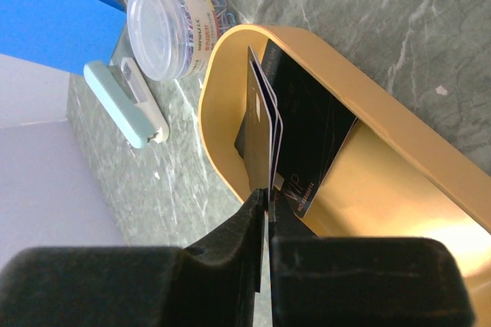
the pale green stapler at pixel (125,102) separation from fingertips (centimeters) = 23.8
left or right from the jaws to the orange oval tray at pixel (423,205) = right
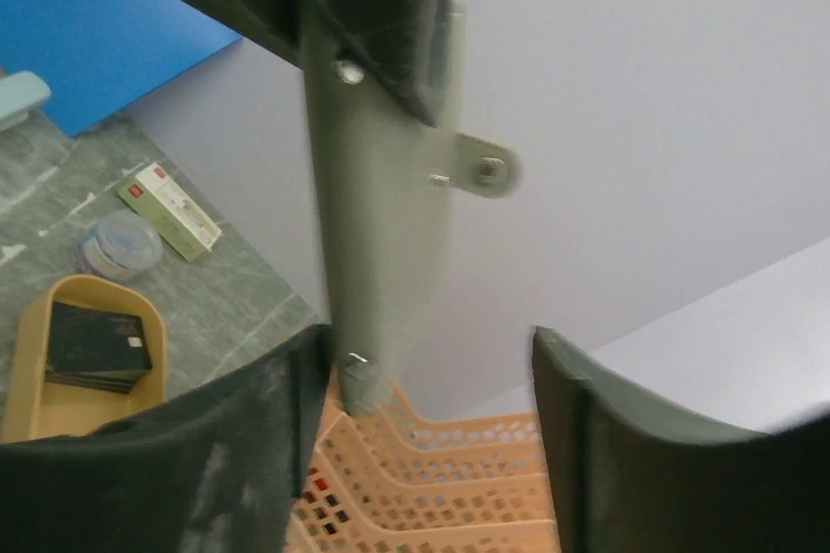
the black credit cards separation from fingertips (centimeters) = 39.1
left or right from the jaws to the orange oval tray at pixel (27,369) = left
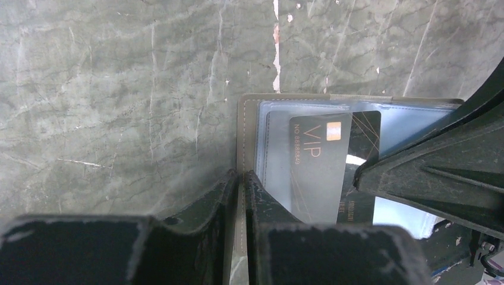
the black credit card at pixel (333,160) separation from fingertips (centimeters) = 5.8
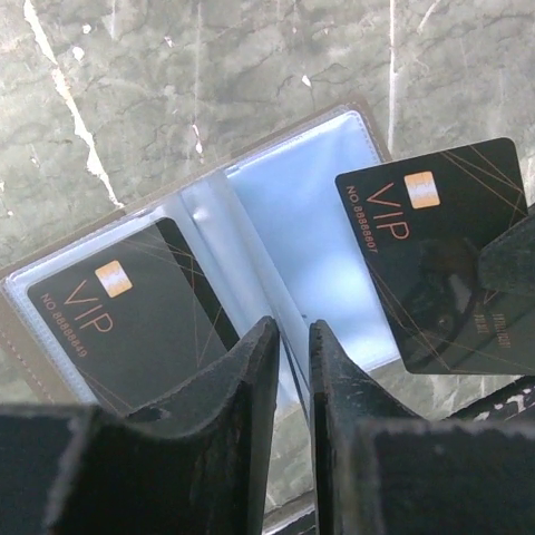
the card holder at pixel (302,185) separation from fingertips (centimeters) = 6.3
